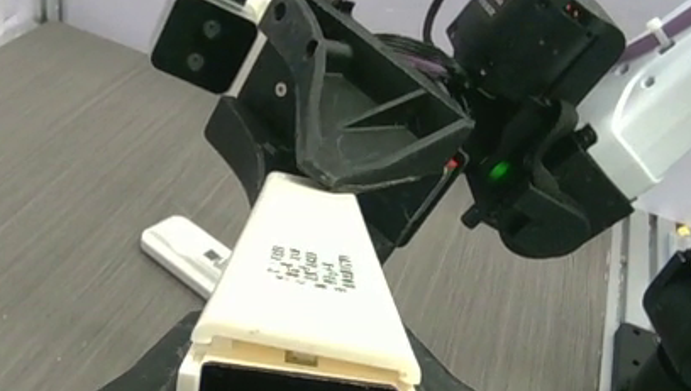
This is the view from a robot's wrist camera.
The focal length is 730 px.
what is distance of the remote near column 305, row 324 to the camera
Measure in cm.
About 9.4 cm.
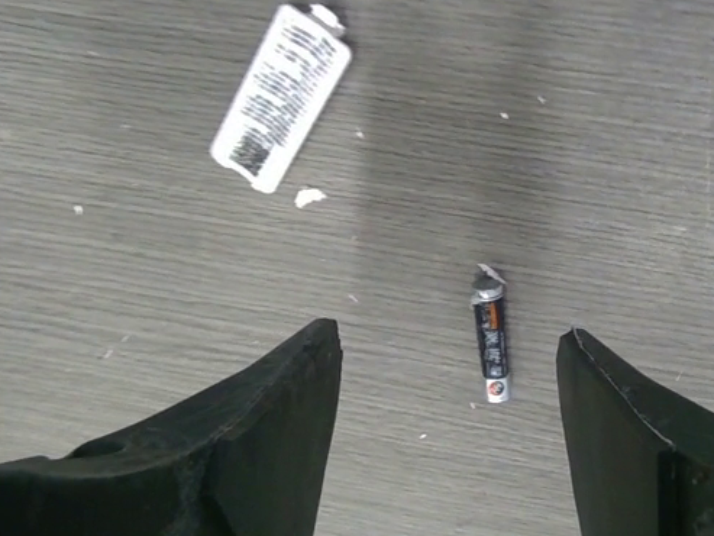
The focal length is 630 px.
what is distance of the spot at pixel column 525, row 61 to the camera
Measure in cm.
About 17.5 cm.
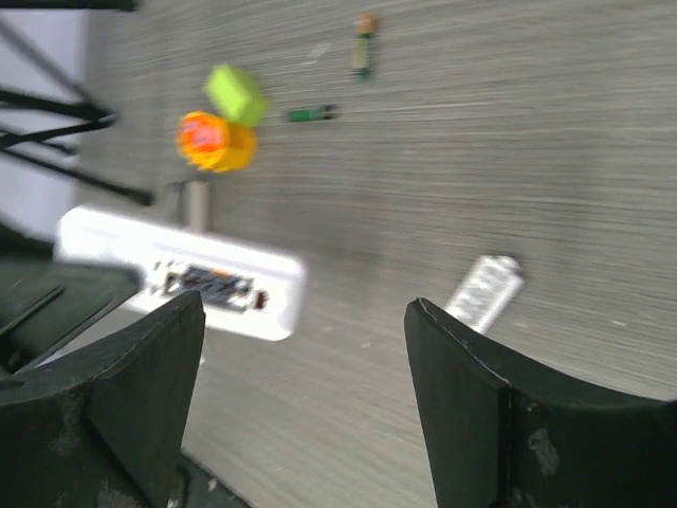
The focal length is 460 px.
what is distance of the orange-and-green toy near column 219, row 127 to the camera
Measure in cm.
About 35.8 cm.
